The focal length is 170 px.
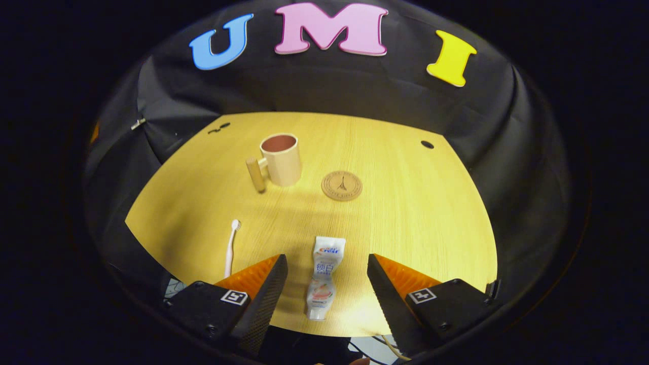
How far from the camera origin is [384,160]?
0.404 m

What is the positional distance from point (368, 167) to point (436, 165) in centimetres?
22.0

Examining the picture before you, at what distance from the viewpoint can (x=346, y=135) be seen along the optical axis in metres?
0.497

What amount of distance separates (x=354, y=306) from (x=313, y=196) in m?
0.243

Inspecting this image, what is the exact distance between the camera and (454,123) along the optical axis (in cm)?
47.1

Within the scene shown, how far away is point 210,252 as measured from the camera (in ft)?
0.741

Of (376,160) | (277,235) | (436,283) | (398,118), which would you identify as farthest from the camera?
(398,118)

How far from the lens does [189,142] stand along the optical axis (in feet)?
1.821

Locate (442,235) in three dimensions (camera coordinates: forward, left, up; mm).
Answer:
(244, -230, -108)

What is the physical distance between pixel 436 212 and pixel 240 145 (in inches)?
24.01

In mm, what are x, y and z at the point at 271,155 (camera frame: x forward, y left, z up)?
(281, 99, 65)

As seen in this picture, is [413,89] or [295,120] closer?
[413,89]

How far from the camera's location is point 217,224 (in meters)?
0.274

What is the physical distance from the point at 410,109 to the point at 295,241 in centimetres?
62.9

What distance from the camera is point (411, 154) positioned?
42.8 cm

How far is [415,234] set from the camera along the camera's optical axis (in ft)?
0.832

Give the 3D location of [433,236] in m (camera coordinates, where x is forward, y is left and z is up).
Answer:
(0.247, -0.207, -0.107)

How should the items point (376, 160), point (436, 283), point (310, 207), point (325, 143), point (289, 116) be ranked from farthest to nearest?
point (289, 116), point (325, 143), point (376, 160), point (310, 207), point (436, 283)

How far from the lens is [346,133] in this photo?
510 millimetres

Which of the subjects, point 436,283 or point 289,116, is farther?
point 289,116

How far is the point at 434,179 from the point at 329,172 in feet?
0.899

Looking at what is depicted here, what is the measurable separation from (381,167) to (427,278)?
0.337 m

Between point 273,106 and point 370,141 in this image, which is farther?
point 273,106
